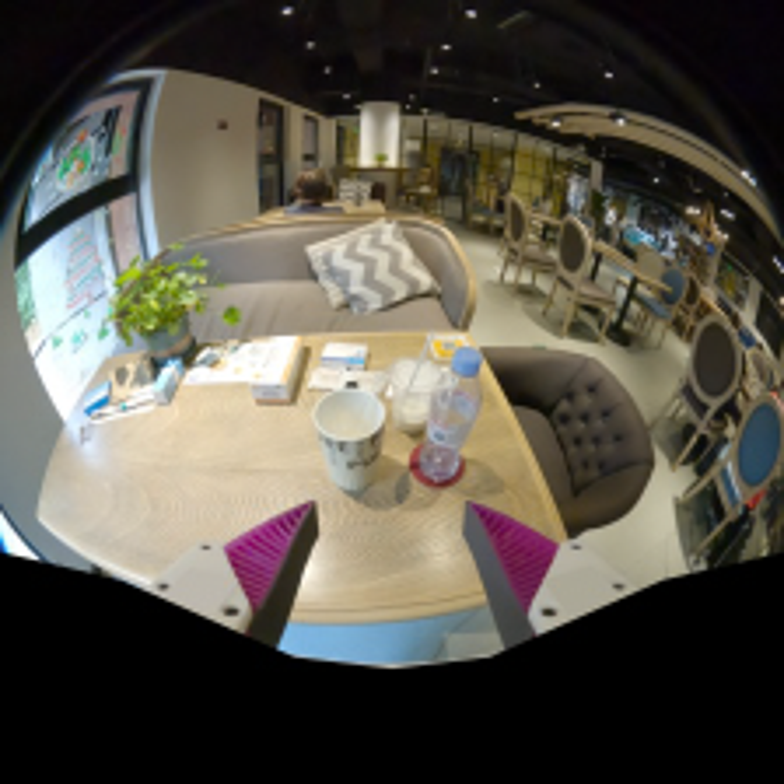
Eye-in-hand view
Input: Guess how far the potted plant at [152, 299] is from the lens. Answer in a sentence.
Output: The camera is separated from the potted plant at [152, 299] by 19 in.
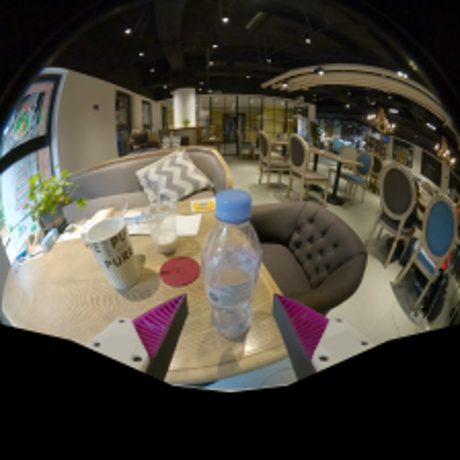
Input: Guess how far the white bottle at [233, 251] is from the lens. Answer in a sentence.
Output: The camera is separated from the white bottle at [233, 251] by 6 in.
